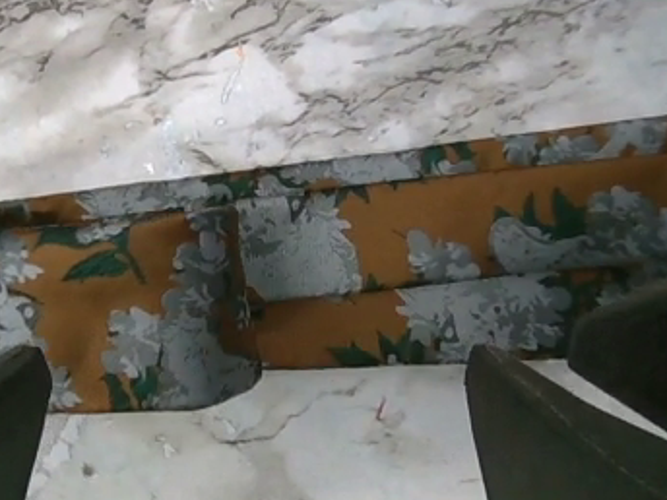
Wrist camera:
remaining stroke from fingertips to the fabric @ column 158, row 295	36 mm.
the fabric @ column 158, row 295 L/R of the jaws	Left.
